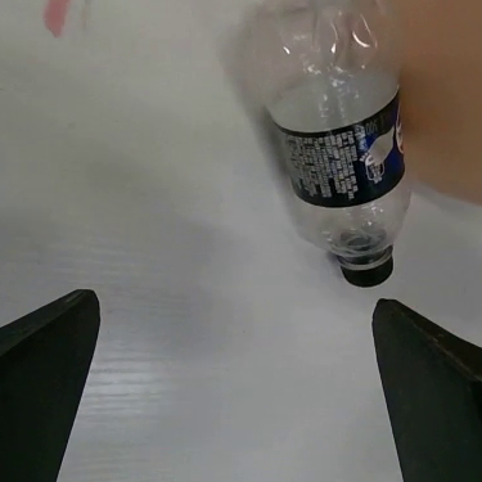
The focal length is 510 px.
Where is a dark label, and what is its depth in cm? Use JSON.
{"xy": [343, 167], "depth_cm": 21.8}
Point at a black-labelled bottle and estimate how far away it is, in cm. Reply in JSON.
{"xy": [323, 48], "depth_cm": 19.2}
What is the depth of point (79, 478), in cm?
23.3
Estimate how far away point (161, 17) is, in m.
0.204
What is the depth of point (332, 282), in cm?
30.5
